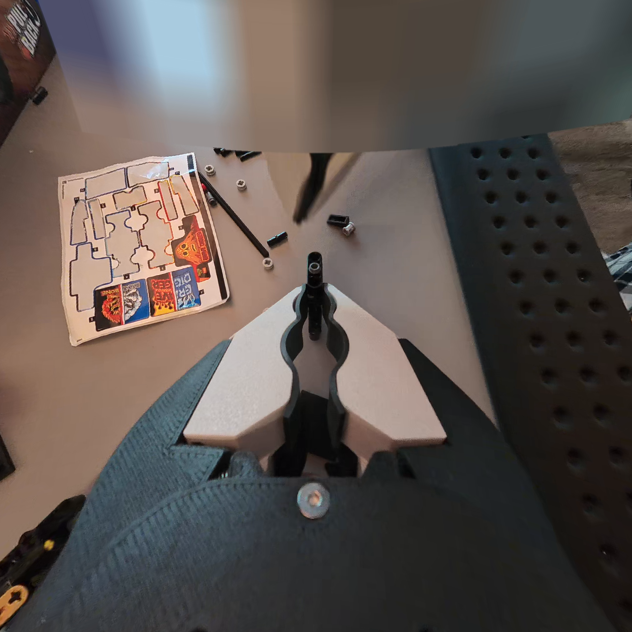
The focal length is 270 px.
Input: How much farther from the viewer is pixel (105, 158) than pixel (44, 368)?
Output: 5.3 cm
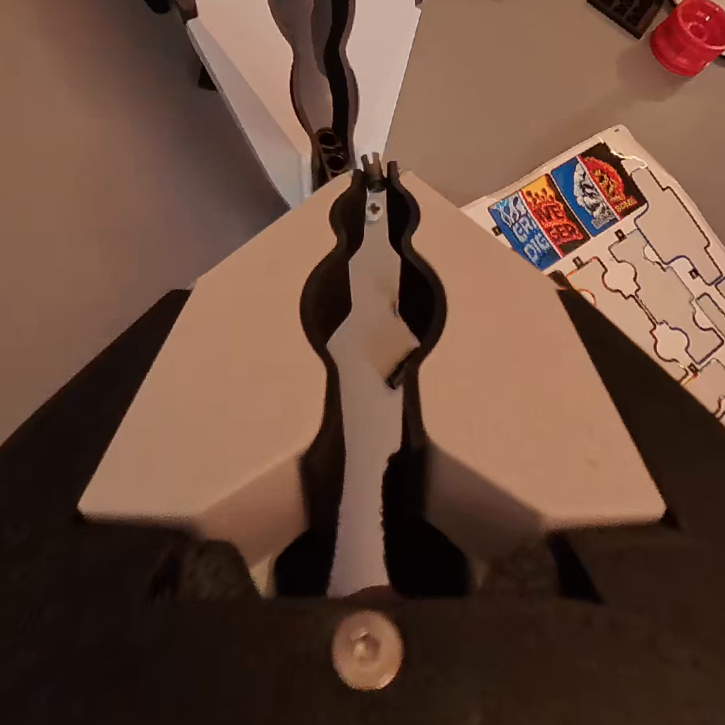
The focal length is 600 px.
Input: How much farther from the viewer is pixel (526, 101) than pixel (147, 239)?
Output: 4.2 cm
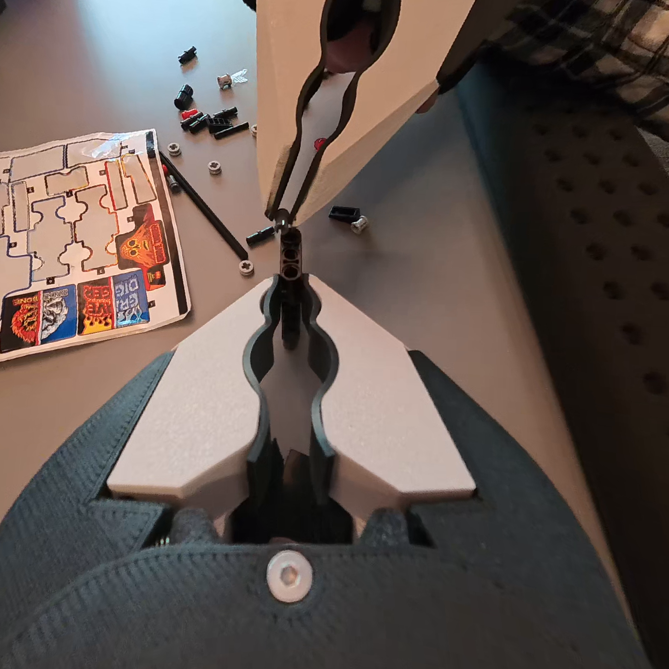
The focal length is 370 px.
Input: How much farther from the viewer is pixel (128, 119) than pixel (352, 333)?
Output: 12.0 cm
